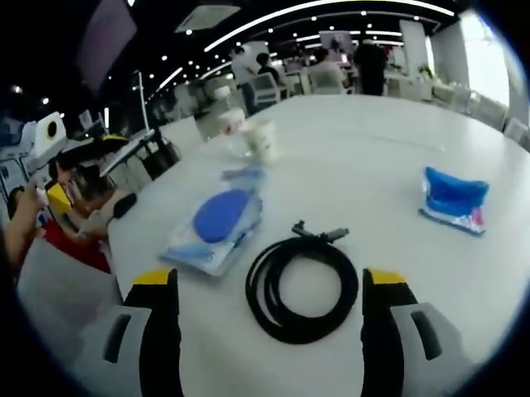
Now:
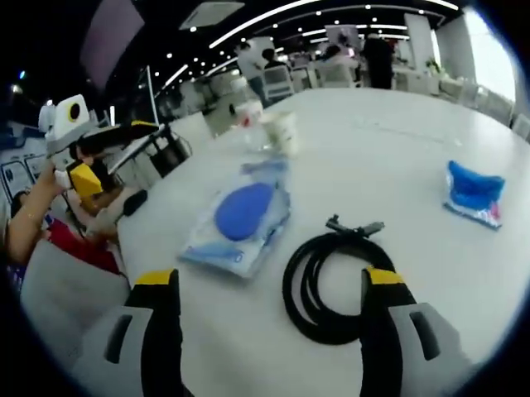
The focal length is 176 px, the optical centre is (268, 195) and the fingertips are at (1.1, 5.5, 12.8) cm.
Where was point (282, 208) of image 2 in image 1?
[254, 214]
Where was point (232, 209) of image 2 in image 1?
[209, 214]
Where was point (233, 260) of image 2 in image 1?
[205, 260]
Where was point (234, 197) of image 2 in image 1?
[213, 202]
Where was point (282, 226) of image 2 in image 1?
[252, 230]
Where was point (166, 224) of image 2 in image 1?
[151, 227]
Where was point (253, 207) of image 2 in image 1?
[229, 211]
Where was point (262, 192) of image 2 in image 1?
[239, 197]
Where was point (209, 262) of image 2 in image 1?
[185, 261]
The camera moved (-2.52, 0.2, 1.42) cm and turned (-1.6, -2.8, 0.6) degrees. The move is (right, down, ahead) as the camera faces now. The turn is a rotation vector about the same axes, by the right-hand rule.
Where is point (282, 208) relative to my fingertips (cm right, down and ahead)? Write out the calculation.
In image 1: (254, 214)
Lens distortion: small
Without the rotation = (254, 214) rotated by (1.6, 2.8, -0.6) degrees = (263, 209)
Parallax in x = 263 - 282 = -19 px
Pixels from centre = 263 - 268 = -5 px
Depth = (focal length · move right - pixels from centre · move ahead) / parallax = (176 · (-2.52) - (-5) · 1.42) / (-19) = (-443.52 - (-7.1)) / (-19) = -436.42 / (-19) = 23.0 cm
Right of the camera = (x - centre x) · depth / focal length = (282 - 268) · 23.0 / 176 = 1.8 cm
Down from the camera = (y - centre y) · depth / focal length = (208 - 195) · 23.0 / 176 = 1.7 cm
From the fingertips = (right, down, depth) - fingertips = (1.8, 1.7, 23.0) - (1.1, 5.5, 12.8) = (0.7, -3.8, 10.2) cm
Would closing now pinch that exact spot? no
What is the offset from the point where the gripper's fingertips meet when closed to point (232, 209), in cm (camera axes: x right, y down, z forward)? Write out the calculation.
In image 1: (209, 214)
Lens distortion: too large to triangulate
Depth ≈ 24.4 cm
Right of the camera ≈ -5.1 cm
Down from the camera ≈ 2.1 cm
From the fingertips = (right, down, depth) - fingertips = (-5.1, 2.1, 24.4) - (1.1, 5.5, 12.8) = (-6.2, -3.4, 11.6) cm
Would closing now pinch that exact spot? no
